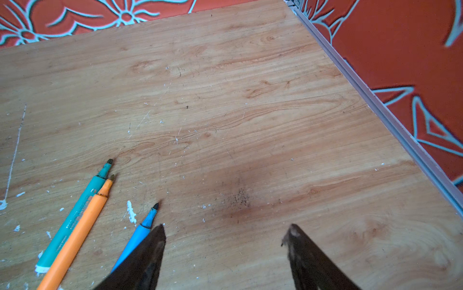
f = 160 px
Seen from the wrist camera, if the arm fetches the blue pen at (142,231) and brings it back to the gripper's starting point, is the trip back a move to the left? Answer: no
If this photo were flipped vertically, would the green pen at (45,261) appear on the left or right side of the gripper? Answer: left
Which side should I shove the orange pen at (57,274) from, left or right, so it slides out of the frame across the closer side edge? Answer: right
Which word wrongly describes where the green pen at (45,261) is relative to the blue pen at (142,231), right or left? Answer: right
